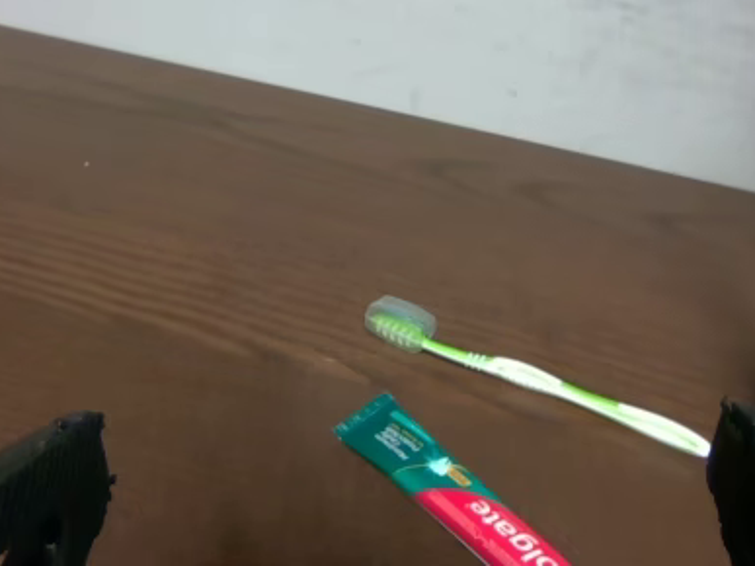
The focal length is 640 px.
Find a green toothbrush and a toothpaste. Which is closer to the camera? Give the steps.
Green toothbrush: pixel (398, 321), depth ≈ 35.5 cm
Toothpaste: pixel (381, 432), depth ≈ 29.1 cm
Comparison: 29.1 < 35.5
Closer: toothpaste
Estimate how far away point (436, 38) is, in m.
0.586
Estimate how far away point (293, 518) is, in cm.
25.8
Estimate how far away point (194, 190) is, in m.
0.452
